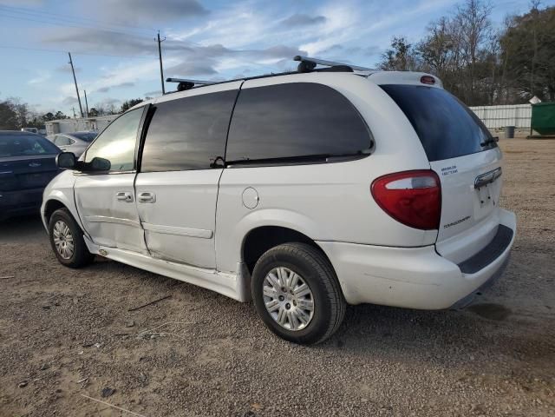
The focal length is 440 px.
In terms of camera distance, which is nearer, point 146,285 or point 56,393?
point 56,393

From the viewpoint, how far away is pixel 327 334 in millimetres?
3008

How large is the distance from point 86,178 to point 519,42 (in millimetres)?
49718

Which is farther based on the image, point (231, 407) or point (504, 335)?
point (504, 335)

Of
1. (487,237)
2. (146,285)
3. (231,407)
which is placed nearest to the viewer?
(231,407)

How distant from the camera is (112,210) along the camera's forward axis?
4336 mm

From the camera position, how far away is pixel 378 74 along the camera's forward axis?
297cm

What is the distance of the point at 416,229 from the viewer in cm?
253

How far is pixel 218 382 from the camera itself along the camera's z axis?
2.80 m

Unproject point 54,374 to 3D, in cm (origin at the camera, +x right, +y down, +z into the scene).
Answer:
(-150, 112, 296)

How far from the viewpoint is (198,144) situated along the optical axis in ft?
11.9

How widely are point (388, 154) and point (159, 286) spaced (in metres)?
2.88

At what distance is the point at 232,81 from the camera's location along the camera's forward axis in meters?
3.62

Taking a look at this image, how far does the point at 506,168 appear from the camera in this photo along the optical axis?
11961 mm

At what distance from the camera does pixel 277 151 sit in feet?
10.1

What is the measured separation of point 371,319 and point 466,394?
3.51ft

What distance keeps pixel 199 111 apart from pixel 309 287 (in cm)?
175

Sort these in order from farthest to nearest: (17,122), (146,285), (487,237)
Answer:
(17,122)
(146,285)
(487,237)

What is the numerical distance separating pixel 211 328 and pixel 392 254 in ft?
5.48

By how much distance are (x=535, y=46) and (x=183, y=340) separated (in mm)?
50061

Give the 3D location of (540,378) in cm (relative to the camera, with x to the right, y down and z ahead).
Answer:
(159, 102, 265)

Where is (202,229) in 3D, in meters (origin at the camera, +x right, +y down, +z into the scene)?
(-0.60, 0.17, 3.52)
